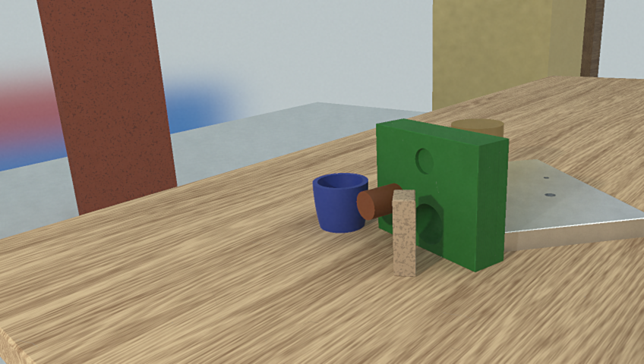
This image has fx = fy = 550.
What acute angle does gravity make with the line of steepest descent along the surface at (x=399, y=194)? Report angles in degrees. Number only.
90
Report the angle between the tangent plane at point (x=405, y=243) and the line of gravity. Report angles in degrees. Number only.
0
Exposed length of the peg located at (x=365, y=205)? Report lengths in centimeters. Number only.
3.3
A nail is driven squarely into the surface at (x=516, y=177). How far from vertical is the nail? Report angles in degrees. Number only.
0
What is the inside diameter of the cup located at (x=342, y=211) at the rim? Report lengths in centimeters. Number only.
4.3
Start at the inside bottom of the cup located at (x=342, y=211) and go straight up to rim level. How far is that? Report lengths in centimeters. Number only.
3.8
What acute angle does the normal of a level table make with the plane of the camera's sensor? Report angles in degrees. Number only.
17
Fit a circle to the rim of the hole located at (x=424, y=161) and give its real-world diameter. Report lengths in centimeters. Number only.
2.1
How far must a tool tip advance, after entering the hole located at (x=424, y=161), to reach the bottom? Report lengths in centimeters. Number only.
0.3
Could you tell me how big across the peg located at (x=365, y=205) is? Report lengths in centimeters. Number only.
2.5
